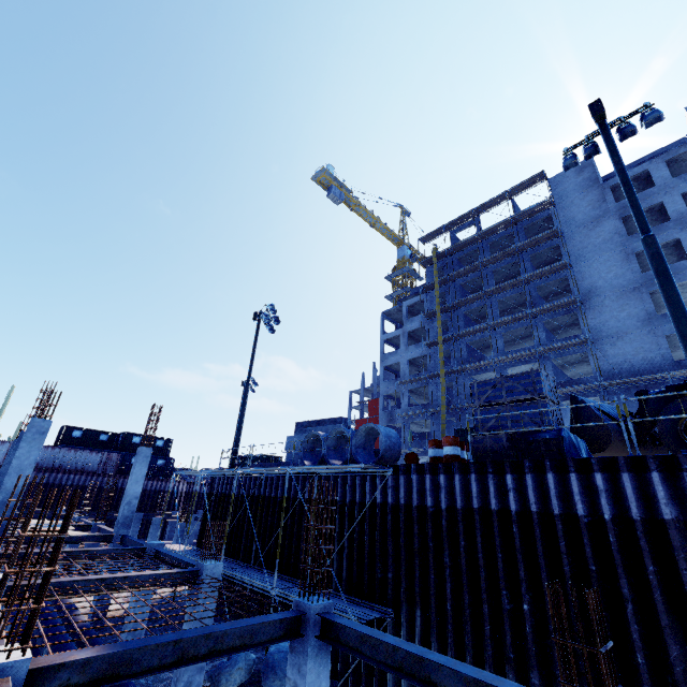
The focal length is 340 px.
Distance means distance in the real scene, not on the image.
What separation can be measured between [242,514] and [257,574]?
4.02 m

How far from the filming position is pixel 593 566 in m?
7.39

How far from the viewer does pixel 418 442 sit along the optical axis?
128 ft

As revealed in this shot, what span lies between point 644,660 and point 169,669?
844 cm

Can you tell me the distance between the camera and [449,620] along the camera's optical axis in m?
9.03

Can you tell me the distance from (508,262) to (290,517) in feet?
116

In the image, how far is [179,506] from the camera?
1615 inches

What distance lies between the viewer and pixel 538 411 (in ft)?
32.9

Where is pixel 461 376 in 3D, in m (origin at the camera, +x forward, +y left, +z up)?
(37.81, -12.94, -3.60)

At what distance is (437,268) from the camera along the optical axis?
4253 centimetres

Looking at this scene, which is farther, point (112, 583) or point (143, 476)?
point (143, 476)

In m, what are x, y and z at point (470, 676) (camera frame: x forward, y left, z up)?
(4.71, -1.74, -4.57)

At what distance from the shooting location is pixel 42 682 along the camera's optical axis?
14.3 ft

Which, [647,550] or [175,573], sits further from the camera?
[175,573]

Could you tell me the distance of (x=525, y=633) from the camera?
7879 mm

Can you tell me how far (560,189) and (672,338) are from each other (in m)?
18.6

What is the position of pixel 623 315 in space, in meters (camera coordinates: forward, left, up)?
(28.86, -23.49, 2.39)

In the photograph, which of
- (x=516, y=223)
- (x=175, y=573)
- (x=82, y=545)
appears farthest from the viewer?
(x=516, y=223)

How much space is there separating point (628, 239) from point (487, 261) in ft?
40.4

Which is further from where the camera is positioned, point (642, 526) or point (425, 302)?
point (425, 302)

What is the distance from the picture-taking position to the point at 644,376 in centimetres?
2516

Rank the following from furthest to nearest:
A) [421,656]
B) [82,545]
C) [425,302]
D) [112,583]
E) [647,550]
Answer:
[425,302] → [82,545] → [112,583] → [647,550] → [421,656]

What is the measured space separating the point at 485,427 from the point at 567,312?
27319 millimetres
